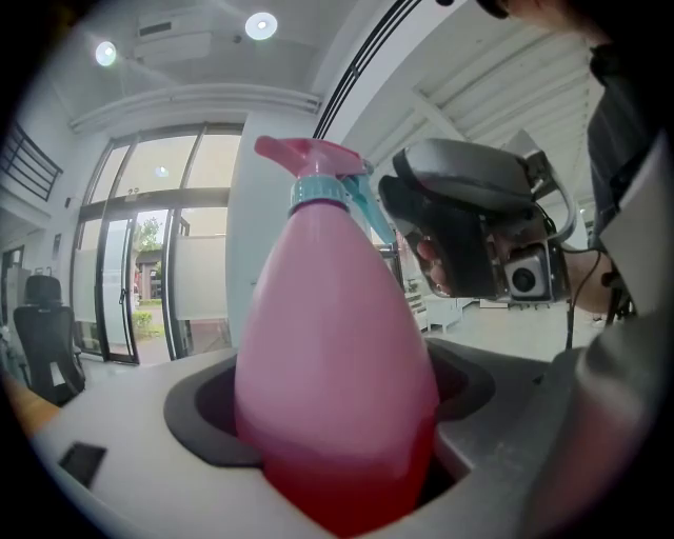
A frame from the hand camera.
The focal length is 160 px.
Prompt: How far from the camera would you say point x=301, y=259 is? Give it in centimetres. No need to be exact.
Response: Somewhere near 6 cm.

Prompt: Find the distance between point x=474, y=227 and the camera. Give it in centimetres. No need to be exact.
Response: About 9 cm from the camera.

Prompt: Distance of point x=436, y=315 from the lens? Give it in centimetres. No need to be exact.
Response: I'd estimate 250 cm.

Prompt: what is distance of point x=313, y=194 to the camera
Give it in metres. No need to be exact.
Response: Estimated at 0.07 m.

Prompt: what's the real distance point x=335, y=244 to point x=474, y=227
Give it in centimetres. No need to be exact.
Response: Straight line: 11 cm.

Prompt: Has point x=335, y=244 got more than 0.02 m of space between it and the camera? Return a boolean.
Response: true

